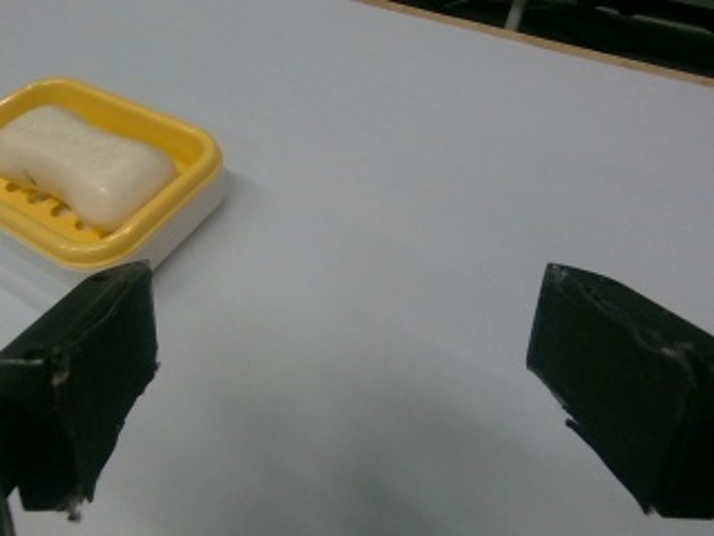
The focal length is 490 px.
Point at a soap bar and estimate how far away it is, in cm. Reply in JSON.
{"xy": [56, 155], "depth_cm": 21.8}
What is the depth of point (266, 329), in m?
0.208
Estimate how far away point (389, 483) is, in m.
0.168
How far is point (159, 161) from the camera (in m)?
0.219
